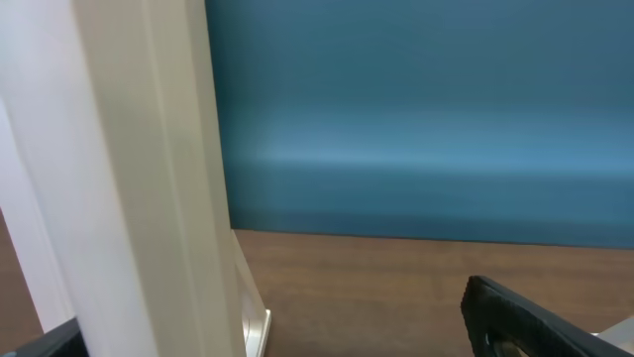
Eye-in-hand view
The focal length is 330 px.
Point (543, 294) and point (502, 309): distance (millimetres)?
300 millimetres
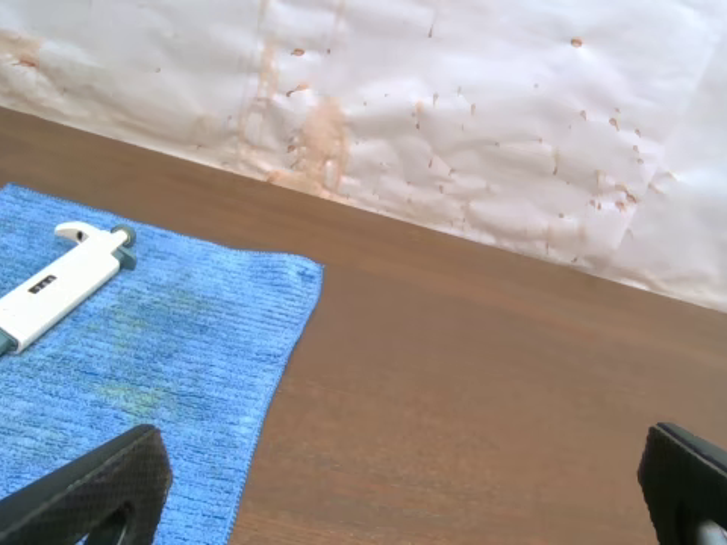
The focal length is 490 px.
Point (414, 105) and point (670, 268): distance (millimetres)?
388 millimetres
